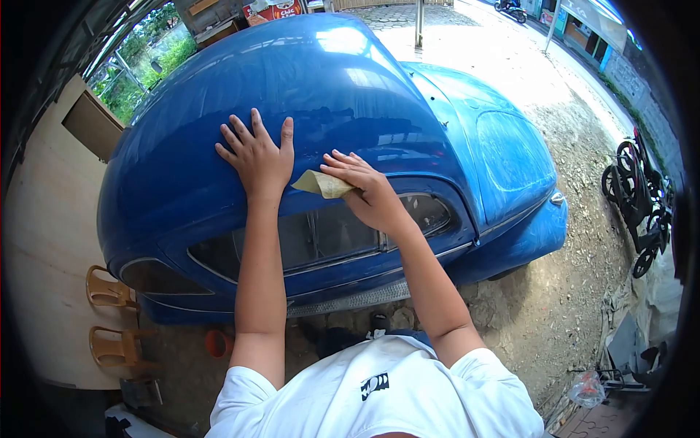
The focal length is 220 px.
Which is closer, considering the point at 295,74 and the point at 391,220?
the point at 391,220

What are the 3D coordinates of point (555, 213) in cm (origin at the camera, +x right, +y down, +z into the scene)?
(114.5, -8.1, 82.9)

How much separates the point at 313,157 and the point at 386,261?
0.459m

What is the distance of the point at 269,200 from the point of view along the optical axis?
13.05 inches

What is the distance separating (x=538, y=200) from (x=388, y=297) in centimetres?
101.3

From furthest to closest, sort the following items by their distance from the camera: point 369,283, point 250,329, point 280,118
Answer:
point 369,283 > point 280,118 > point 250,329

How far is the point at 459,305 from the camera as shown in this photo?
35.5cm

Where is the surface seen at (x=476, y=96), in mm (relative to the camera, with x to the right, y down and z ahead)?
(659, -671, 862)

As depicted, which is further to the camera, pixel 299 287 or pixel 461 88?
pixel 461 88

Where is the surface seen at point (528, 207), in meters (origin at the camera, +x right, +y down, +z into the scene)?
(0.825, -0.091, 0.775)

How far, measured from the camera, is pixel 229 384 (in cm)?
22.7

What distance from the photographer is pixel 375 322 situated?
54.81 inches

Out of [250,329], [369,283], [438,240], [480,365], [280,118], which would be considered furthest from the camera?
[369,283]

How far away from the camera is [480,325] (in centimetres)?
126.2

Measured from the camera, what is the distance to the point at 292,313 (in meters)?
1.329

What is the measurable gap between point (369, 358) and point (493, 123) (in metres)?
1.064

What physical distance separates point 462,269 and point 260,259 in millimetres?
1218

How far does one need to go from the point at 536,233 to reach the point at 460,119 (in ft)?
2.241

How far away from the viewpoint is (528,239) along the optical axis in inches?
33.35

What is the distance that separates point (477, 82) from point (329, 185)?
51.51 inches

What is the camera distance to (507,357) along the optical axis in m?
1.112

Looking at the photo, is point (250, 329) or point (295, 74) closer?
point (250, 329)

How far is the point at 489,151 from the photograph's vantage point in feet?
2.474
